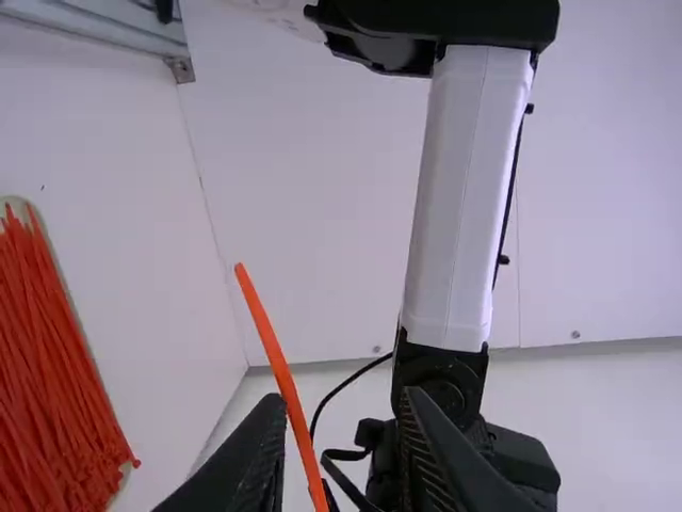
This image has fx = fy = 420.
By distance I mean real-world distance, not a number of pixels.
the spot at (91,344) ↔ the spot at (445,176) distance: 470 millimeters
the spot at (554,353) depth: 890 millimeters
sensor-to-spot at (621,342) distance: 858 millimeters
far object the spot at (153,226) vs the spot at (591,202): The spot at (591,202)
3D dist the spot at (633,40) to the spot at (554,353): 599 millimeters
the spot at (91,344) distance from viewpoint: 501 millimeters
